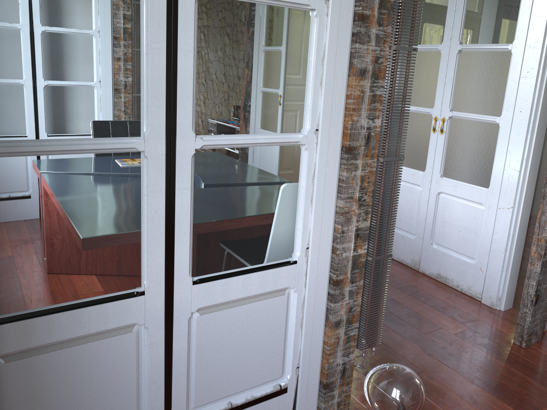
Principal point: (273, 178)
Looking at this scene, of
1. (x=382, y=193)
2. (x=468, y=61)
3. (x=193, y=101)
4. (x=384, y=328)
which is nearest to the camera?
(x=193, y=101)

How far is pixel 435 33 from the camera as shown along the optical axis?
3231mm

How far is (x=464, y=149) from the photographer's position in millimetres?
3103

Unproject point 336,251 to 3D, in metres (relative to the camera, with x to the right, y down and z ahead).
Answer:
(0.24, 0.27, 1.76)

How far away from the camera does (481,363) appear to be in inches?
94.4

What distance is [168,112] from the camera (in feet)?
4.30

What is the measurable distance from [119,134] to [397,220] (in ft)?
9.09

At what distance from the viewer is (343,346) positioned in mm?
1889

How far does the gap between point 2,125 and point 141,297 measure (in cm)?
60

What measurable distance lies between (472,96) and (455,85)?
15 cm

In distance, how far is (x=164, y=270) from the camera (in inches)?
55.6

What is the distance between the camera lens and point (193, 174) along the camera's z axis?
1.41 metres

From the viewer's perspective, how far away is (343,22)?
1.55 m

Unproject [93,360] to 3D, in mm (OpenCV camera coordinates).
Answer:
(-520, 526, 1365)

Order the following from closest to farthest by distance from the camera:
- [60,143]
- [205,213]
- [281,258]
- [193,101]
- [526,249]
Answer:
1. [60,143]
2. [193,101]
3. [205,213]
4. [281,258]
5. [526,249]

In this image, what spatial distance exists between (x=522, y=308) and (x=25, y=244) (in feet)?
8.00

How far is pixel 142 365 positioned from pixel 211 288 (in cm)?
31

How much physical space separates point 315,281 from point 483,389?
3.65ft

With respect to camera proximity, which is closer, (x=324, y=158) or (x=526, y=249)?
(x=324, y=158)

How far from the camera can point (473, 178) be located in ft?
10.0

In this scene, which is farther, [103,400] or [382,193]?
[382,193]

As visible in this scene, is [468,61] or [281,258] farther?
[468,61]

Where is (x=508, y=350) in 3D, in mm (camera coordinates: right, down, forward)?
(1254, 919, 2527)
